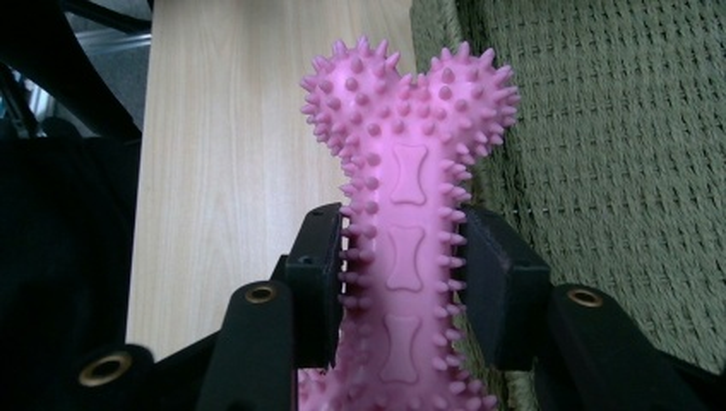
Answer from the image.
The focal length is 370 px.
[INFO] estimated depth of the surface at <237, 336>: 5.5 centimeters
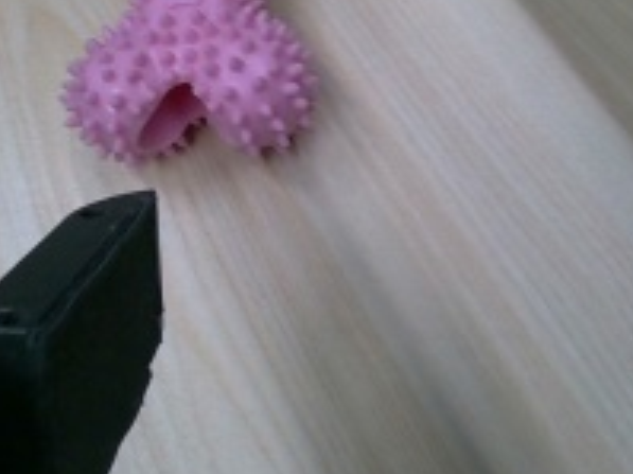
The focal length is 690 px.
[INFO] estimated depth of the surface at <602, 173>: 15.8 centimeters
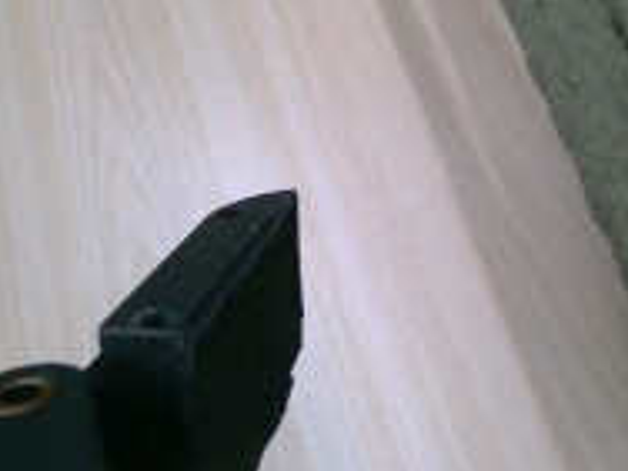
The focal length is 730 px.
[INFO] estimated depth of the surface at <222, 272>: 8.2 centimeters
